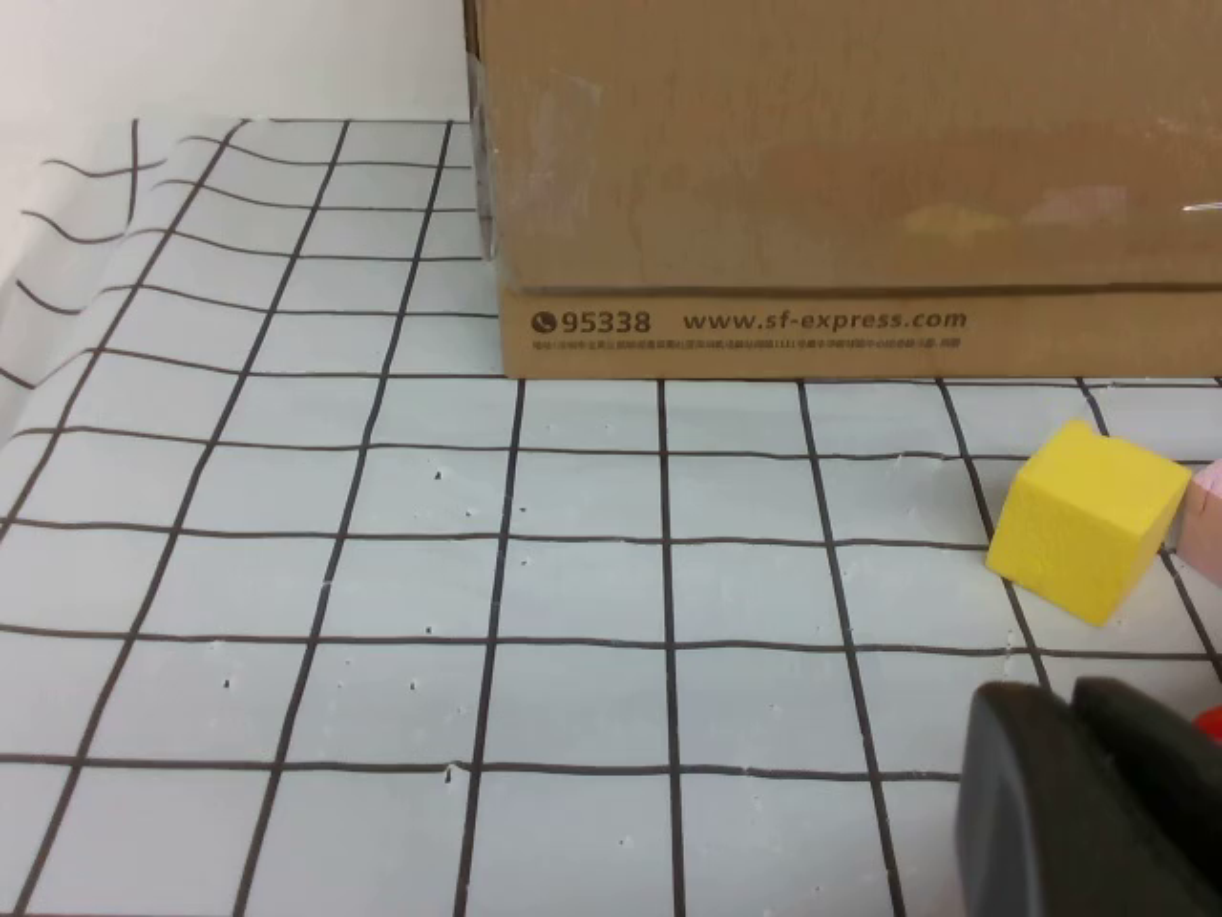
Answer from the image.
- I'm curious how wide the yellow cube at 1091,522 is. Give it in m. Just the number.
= 0.044
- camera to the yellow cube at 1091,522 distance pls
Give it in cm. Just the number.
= 32.5
